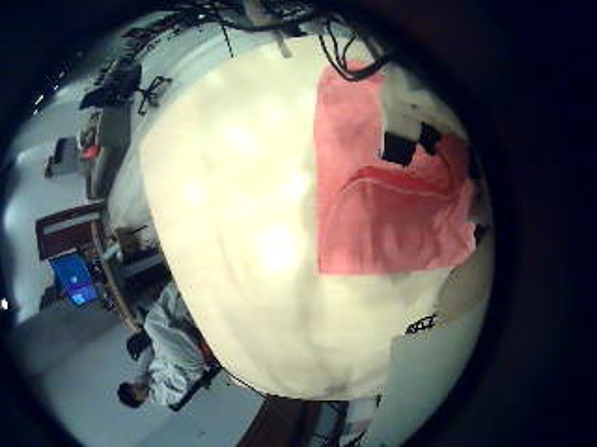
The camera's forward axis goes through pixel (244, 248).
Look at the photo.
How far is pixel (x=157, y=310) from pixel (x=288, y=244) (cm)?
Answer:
About 91.7cm
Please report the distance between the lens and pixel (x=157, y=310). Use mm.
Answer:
About 739mm
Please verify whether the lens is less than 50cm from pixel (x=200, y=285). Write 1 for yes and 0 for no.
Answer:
1
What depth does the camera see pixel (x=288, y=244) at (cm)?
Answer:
About 15.5cm
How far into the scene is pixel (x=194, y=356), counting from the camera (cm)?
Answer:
About 78.8cm
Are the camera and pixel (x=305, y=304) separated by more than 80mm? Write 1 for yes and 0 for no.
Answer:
1
